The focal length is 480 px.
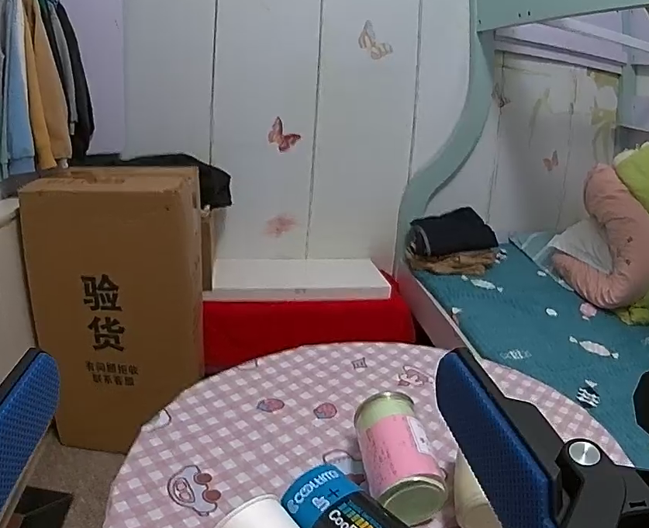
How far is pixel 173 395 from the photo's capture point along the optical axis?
4.072 ft

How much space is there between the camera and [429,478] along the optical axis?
0.377 meters

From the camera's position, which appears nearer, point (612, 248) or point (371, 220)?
point (612, 248)

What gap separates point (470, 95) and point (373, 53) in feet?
1.435

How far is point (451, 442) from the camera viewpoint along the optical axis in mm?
509

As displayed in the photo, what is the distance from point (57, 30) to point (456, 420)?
1608 millimetres

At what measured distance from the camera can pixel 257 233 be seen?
1.868 meters

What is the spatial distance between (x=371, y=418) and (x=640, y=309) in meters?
1.400

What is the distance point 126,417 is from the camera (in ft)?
4.109

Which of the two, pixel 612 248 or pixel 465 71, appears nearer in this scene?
pixel 612 248

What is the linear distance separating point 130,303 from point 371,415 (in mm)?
857

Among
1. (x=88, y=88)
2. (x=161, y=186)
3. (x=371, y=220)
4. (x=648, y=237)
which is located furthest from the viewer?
(x=371, y=220)

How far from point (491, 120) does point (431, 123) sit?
27.7cm

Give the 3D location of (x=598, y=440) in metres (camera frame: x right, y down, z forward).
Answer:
(0.344, 0.221, 0.488)

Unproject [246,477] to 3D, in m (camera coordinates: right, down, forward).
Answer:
(-0.071, 0.216, 0.440)

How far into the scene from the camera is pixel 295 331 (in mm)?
1620

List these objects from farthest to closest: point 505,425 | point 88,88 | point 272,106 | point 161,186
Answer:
point 272,106 → point 88,88 → point 161,186 → point 505,425

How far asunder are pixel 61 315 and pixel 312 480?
3.337ft

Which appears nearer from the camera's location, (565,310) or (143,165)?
(565,310)

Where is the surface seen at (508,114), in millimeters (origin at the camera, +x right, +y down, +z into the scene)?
(805, -609, 1863)

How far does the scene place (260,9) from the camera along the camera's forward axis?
5.164 feet

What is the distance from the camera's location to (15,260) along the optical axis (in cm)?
102.0

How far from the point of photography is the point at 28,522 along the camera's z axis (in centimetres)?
96.2
